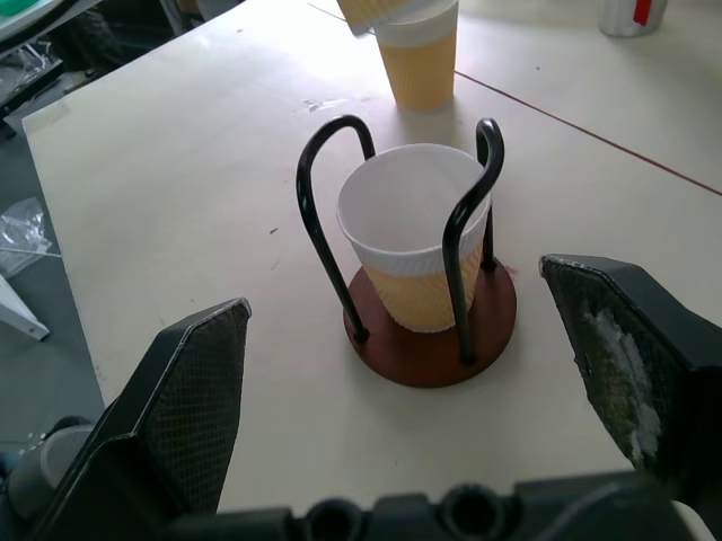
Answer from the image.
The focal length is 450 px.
Looking at pixel 652,87 and pixel 481,32, the camera sits closer to pixel 652,87.
Relative to the camera, the holder located at 490,324 sits at a depth of 257 millimetres.
From the viewpoint of this photo, pixel 406,484 is 220 millimetres away.
Going straight from pixel 345,184 to pixel 652,87 covers 321 millimetres.
The z-distance from the camera to pixel 73,246 is 389 millimetres.
